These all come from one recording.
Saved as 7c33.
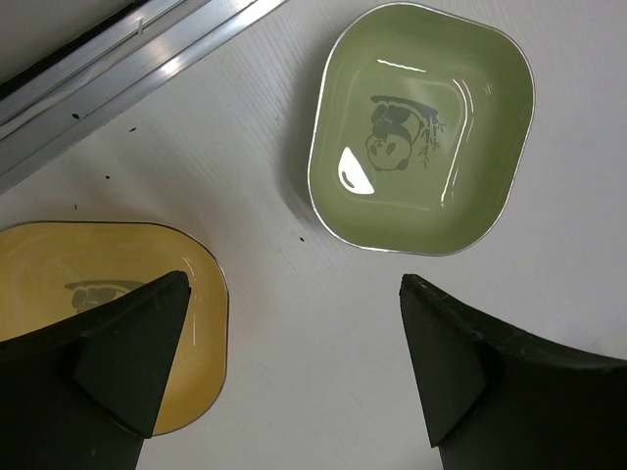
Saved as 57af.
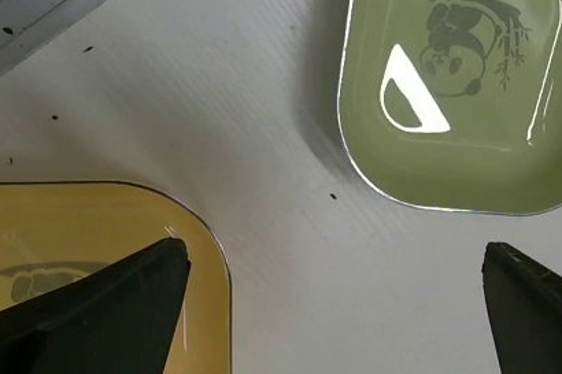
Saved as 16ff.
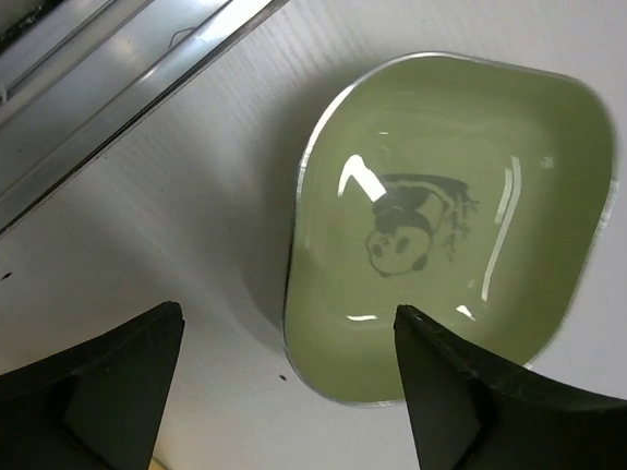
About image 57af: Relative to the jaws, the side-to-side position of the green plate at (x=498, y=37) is 3.0 in right.
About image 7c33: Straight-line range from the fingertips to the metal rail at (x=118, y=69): 7.3 in.
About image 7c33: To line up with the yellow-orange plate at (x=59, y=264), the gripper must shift left.
